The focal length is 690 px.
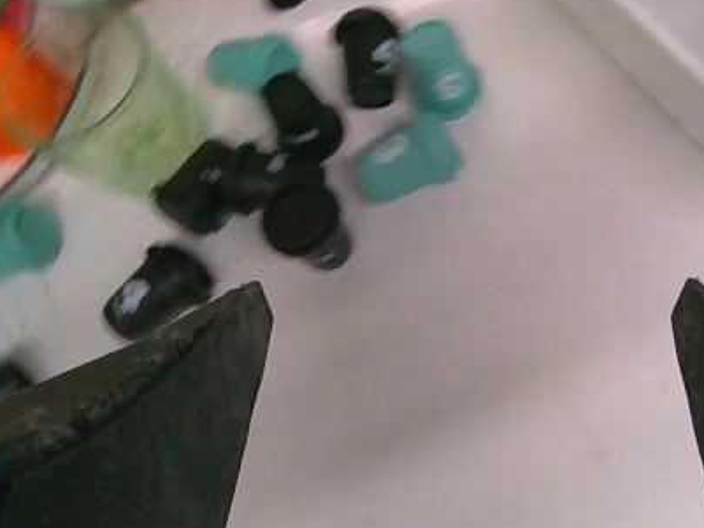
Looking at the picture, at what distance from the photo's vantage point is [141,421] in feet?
0.31

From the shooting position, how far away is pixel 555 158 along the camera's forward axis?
0.30m

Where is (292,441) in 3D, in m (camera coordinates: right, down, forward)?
(-0.024, 0.074, 0.299)

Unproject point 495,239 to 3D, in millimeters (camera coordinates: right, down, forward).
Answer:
(64, -11, 300)

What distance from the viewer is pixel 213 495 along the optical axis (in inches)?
4.58

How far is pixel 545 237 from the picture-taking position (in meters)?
0.29

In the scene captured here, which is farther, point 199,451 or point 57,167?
point 57,167

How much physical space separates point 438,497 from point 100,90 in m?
0.25

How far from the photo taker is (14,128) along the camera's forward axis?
0.33m

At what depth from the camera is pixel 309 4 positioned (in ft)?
1.26

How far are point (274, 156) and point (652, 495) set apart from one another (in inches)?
8.32

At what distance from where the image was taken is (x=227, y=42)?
0.36 metres

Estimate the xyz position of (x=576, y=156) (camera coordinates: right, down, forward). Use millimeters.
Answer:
(102, -49, 301)

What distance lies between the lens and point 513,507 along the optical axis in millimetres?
262

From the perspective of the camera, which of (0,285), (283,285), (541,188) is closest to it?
(541,188)

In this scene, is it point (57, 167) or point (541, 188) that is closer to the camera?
point (541, 188)

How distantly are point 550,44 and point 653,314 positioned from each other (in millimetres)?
144

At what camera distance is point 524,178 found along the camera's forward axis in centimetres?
30.6

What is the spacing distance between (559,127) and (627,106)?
0.108 feet

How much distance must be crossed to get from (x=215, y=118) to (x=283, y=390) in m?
0.15

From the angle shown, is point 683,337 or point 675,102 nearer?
point 683,337

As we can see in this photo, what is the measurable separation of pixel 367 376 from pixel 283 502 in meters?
0.06

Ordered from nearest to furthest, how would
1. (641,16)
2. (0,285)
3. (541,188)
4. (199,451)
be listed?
(199,451)
(641,16)
(541,188)
(0,285)
